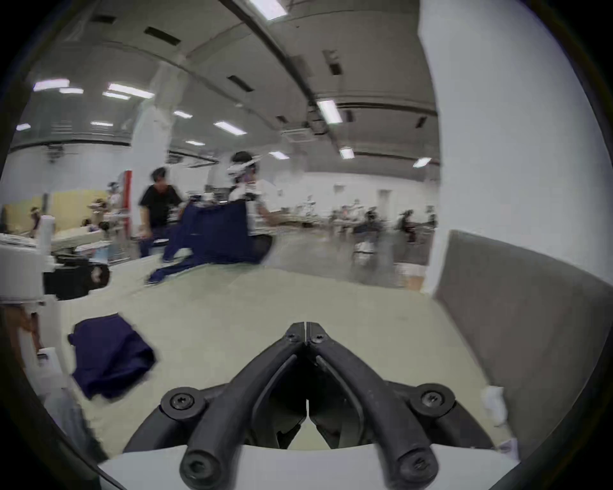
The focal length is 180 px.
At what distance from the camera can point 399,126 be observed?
21.571ft

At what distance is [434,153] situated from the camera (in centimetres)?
745.5

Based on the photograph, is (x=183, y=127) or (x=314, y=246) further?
(x=183, y=127)

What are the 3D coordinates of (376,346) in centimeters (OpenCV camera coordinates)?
(21.9, 31.9, 48.7)

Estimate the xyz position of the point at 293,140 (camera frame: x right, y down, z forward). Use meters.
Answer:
(-0.459, -3.683, 5.709)

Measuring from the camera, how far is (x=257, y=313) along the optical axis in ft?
2.069

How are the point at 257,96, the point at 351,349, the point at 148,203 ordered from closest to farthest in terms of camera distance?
the point at 351,349 < the point at 148,203 < the point at 257,96

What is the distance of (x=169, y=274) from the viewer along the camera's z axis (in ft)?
2.655

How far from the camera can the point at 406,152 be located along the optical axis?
7.962m

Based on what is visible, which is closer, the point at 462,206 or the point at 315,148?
the point at 462,206

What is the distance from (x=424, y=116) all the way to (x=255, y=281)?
8742 mm

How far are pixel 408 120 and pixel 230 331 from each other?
9.202 m

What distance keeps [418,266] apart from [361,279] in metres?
1.579

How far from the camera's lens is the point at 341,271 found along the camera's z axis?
270.7cm

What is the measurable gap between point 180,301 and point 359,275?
2.402 metres

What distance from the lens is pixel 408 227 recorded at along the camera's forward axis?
19.762ft

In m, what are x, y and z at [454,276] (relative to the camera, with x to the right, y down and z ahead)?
(0.697, 0.144, 0.662)

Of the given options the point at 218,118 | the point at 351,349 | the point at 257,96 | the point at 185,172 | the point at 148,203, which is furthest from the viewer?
the point at 218,118

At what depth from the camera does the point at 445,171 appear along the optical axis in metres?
1.052

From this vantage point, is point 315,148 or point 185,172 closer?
point 185,172

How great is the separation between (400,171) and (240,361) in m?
9.710

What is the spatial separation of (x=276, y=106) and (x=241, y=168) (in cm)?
734.8

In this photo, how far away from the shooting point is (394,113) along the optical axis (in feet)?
18.798
